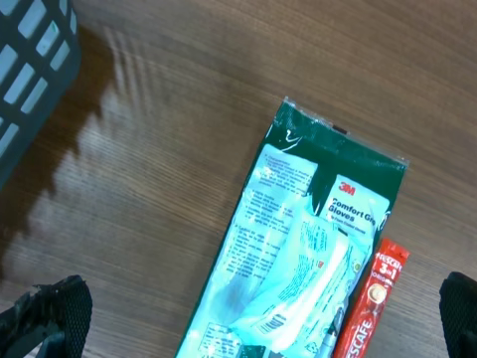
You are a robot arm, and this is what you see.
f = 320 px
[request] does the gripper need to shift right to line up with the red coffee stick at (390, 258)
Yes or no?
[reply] Yes
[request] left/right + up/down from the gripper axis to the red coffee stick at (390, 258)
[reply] Aligning the claw with the red coffee stick at (390, 258) in the end effector's frame takes 0.110m right and 0.127m down.
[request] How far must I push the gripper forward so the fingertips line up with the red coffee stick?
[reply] The forward distance from the fingertips along the approach axis to the red coffee stick is 0.169m.
